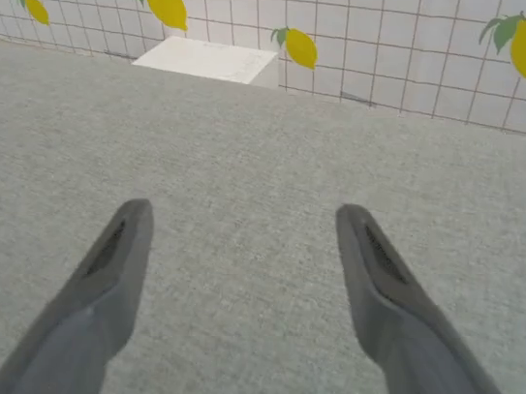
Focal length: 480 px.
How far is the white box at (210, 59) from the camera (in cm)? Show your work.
Real span ≈ 23.7 cm
Edge pixels: (149, 50), (279, 71)
Apparent span = sqrt((279 - 149)^2 + (71 - 50)^2) = 132 px
Depth = focal length * real span / apparent span = 480 * 23.7 / 132 = 86.2 cm
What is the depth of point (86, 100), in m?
0.265
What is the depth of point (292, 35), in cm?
77.5
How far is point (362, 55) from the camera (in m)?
0.739
